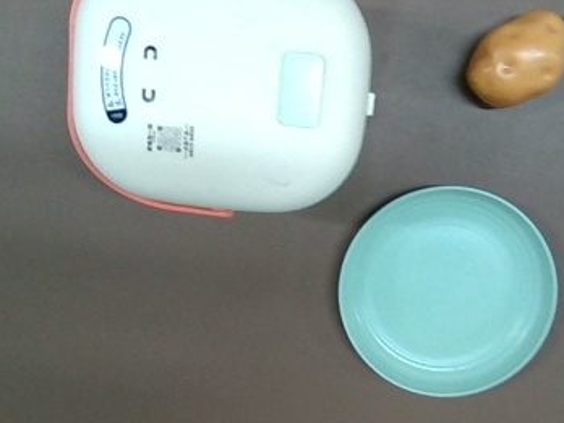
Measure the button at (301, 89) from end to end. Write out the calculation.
Real size ≈ 4.4 cm
Edges: (298, 127), (304, 52)
Apparent size = √((304 − 298)² + (127 − 52)²) = 75 px
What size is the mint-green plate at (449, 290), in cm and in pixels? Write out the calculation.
Real size ≈ 19.8 cm
Edges: (339, 291), (556, 291)
Apparent size = 556 − 339 = 217 px
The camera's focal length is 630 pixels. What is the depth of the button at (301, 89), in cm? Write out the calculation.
Distance from the camera = focal length × real size / apparent size = 630 × 4.4 / 75 = 37.0 cm
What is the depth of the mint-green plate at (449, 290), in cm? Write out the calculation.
Distance from the camera = focal length × real size / apparent size = 630 × 19.8 / 217 = 57.5 cm
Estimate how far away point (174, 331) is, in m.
0.60
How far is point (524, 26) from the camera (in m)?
0.50
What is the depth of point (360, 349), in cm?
58.2
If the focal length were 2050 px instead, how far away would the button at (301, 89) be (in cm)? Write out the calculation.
Distance from the camera = focal length × real size / apparent size = 2050 × 4.4 / 75 = 120.3 cm
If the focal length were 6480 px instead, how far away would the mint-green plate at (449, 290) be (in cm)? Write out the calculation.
Distance from the camera = focal length × real size / apparent size = 6480 × 19.8 / 217 = 591.3 cm
